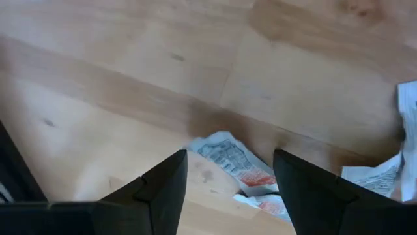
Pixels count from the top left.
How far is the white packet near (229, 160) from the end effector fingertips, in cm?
0.7
